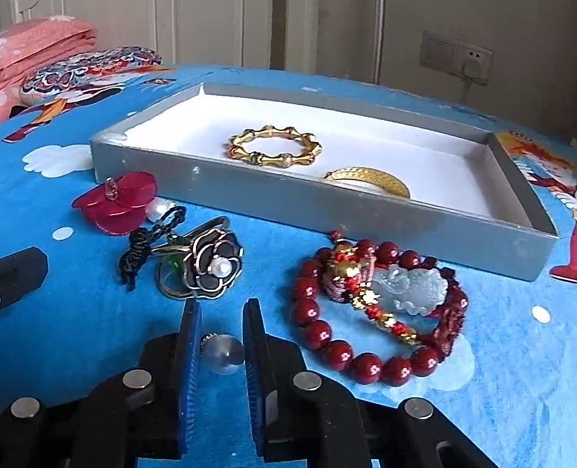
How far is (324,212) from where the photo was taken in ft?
0.629

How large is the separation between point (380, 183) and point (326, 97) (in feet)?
0.410

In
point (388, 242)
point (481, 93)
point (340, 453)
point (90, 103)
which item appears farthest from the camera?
point (481, 93)

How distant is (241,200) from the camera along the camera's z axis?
0.200 meters

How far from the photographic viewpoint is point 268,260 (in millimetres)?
179

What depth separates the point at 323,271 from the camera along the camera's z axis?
0.535 ft

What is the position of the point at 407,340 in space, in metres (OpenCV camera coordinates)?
(0.050, 0.043, 0.138)

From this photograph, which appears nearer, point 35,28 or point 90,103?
point 90,103

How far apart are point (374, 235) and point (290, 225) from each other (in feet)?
0.155

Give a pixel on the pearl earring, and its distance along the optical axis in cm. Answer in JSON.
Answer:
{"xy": [224, 354], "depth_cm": 11.4}

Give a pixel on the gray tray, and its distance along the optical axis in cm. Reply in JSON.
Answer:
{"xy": [336, 200], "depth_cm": 18.4}

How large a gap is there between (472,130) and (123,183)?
0.299 m

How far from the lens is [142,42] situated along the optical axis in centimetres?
100.5

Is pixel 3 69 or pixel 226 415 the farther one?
pixel 3 69

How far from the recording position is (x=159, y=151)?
0.196 m

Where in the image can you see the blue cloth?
(541, 398)

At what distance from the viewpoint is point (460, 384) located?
0.418 ft

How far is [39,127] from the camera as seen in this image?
1.047 ft

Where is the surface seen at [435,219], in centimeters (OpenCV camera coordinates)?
(7.6, -0.7, 17.5)

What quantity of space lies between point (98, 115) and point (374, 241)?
327 millimetres
